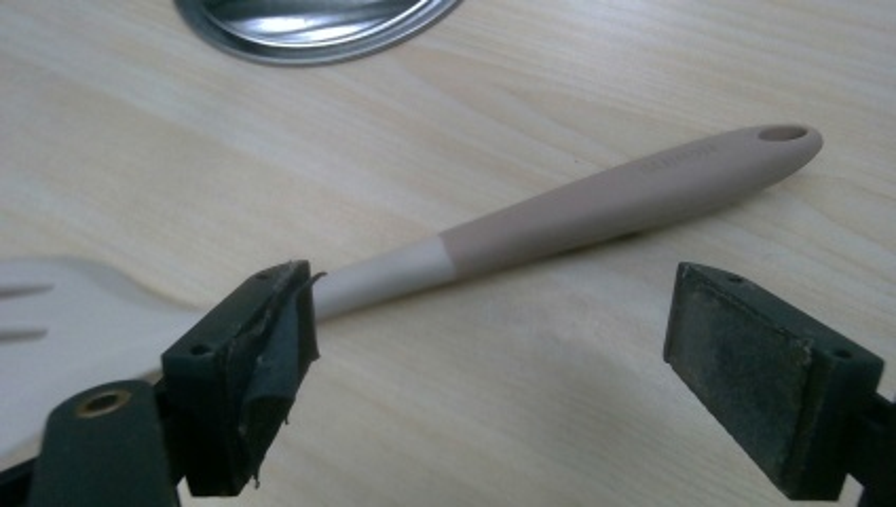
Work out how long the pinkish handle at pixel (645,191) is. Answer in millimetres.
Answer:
119 millimetres
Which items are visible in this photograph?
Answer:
A slotted utensil with a two-toned handle, part of a shiny round metal object, and two dark gripper jaws are visible over a light wood-grain surface.
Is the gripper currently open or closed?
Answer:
The gripper is open, as its two jaws are clearly apart.
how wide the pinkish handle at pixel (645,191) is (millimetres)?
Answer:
20 millimetres
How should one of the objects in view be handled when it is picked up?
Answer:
The utensil should be grasped firmly around the middle of its handle, with allowance made for the weight of its wide head.
